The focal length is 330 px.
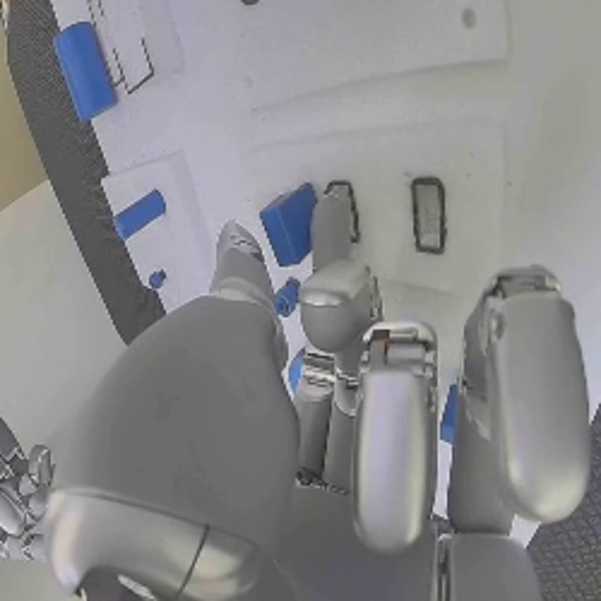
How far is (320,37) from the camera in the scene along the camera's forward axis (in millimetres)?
99

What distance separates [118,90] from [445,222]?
0.233 meters

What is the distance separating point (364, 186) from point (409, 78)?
0.038 m

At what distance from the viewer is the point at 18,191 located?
1.029 meters

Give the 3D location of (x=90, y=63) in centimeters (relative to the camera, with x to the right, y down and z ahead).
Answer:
(-14.8, -13.8, 17.8)

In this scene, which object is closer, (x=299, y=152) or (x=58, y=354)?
(x=299, y=152)

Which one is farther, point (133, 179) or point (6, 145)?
point (6, 145)

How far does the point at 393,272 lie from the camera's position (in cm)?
13.4

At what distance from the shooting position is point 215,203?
0.196 metres

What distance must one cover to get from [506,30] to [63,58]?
10.17 inches

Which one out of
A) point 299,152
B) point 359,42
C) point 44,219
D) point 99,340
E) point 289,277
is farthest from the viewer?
point 99,340

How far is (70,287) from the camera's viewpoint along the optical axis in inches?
50.99

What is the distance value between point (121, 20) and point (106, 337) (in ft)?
5.475

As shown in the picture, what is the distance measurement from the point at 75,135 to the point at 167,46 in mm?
262

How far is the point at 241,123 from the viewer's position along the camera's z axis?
149 mm

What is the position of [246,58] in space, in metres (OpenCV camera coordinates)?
(-0.021, -0.082, 0.122)

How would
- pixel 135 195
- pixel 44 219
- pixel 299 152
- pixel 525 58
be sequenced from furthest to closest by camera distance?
pixel 44 219
pixel 135 195
pixel 299 152
pixel 525 58

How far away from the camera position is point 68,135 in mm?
321

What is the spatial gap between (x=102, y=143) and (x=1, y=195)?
4.230ft

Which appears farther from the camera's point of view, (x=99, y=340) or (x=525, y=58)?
(x=99, y=340)

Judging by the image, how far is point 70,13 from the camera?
0.605 feet

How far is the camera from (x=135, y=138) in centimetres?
21.8

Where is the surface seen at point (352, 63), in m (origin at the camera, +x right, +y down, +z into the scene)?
(0.019, -0.063, 0.098)
